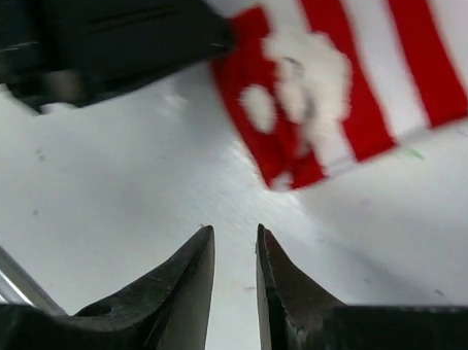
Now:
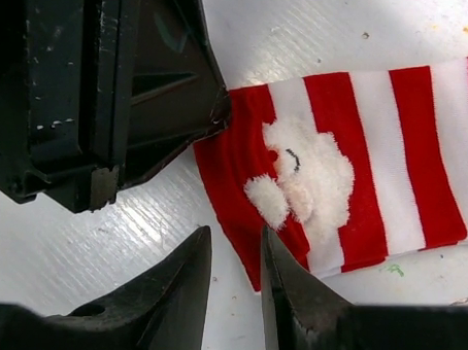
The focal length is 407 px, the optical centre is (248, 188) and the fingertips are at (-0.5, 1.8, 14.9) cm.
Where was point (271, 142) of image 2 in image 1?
[268, 54]
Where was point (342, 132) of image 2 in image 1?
[334, 28]
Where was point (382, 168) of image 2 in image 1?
[377, 54]
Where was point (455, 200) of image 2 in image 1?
[454, 69]
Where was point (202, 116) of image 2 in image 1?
[194, 41]
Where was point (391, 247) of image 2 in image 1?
[394, 129]
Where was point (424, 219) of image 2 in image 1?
[425, 95]
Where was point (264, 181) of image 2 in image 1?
[256, 91]
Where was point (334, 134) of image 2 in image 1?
[326, 32]
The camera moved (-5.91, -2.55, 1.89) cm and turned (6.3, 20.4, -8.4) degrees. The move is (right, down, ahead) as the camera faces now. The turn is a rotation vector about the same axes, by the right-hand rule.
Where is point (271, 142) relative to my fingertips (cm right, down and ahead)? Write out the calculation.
Match in image 1: (268, 54)
Lens distortion: small
Corrected for the turn = (268, 54) rotated by (-6.3, -20.4, 8.4) degrees = (138, 92)
Shift in x = 138 - 271 = -133 px
Pixels from centre = 138 - 248 = -110 px
Depth = (focal length * move right - pixels from centre * move ahead) / shift = (407 * (-5.91) - (-110) * 1.89) / (-133) = (-2405.37 - (-207.9)) / (-133) = -2197.47 / (-133) = 16.5 cm
Right of the camera = (x - centre x) * depth / focal length = (271 - 248) * 16.5 / 407 = 0.9 cm
Down from the camera = (y - centre y) * depth / focal length = (142 - 188) * 16.5 / 407 = -1.9 cm
Offset = (right, down, depth) - fingertips = (0.9, -1.9, 16.5) - (-0.5, 1.8, 14.9) = (1.4, -3.7, 1.6) cm
Between the fingers? no
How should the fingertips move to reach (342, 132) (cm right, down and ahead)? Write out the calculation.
Match in image 1: (334, 28)
Lens distortion: small
Corrected for the turn = (334, 28) rotated by (-6.3, -20.4, 8.4) degrees = (205, 83)
Shift in x = 205 - 342 = -137 px
Pixels from centre = 205 - 248 = -43 px
Depth = (focal length * move right - pixels from centre * move ahead) / shift = (407 * (-5.91) - (-43) * 1.89) / (-137) = (-2405.37 - (-81.27)) / (-137) = -2324.1 / (-137) = 17.0 cm
Right of the camera = (x - centre x) * depth / focal length = (342 - 248) * 17.0 / 407 = 3.9 cm
Down from the camera = (y - centre y) * depth / focal length = (132 - 188) * 17.0 / 407 = -2.3 cm
Offset = (right, down, depth) - fingertips = (3.9, -2.3, 17.0) - (-0.5, 1.8, 14.9) = (4.4, -4.1, 2.1) cm
Between the fingers? no
